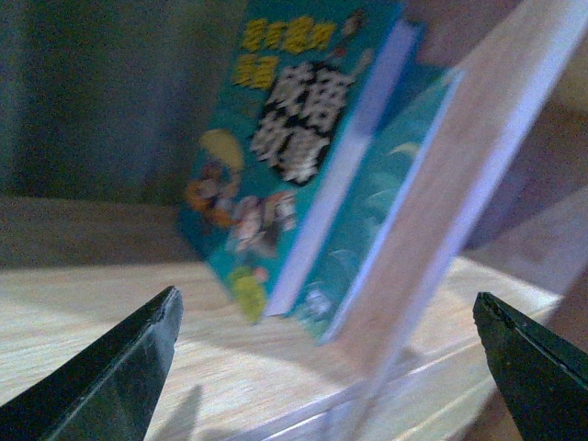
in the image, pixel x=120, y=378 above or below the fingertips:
Below.
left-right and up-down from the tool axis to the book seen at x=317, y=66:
0.3 inches to the right, 1.4 inches up.
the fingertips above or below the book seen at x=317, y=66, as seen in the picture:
Below.
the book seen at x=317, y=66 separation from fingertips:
8.5 inches.
